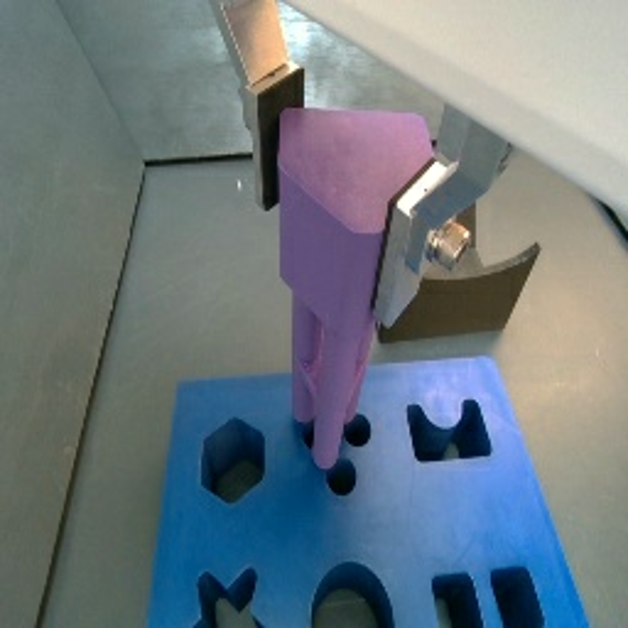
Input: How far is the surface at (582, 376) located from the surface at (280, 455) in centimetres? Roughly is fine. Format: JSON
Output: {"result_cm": 27}
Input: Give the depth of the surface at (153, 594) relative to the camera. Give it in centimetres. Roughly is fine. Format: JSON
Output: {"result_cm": 20}
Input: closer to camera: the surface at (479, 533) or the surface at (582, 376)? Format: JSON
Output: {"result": "surface at (479, 533)"}
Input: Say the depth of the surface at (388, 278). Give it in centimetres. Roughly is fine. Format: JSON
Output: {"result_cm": 13}
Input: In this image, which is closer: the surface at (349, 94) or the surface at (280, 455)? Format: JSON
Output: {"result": "surface at (280, 455)"}
